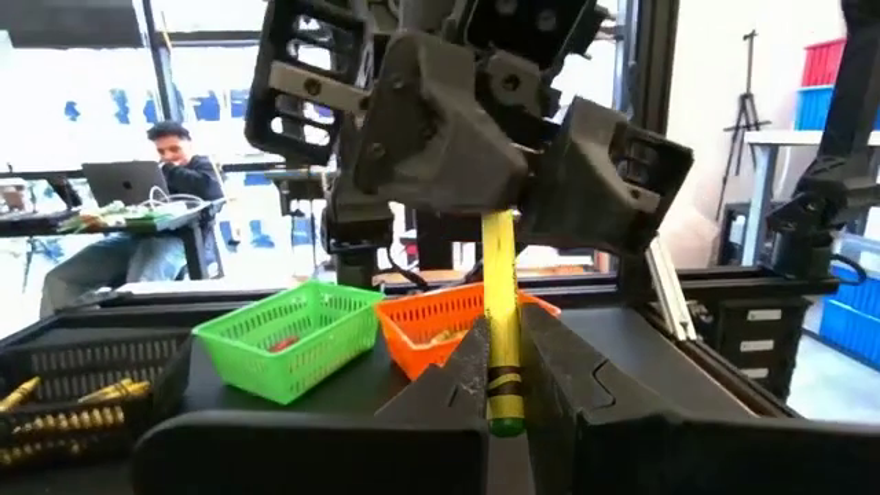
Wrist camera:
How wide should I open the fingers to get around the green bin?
about 15.0 centimetres
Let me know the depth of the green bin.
about 51.0 centimetres
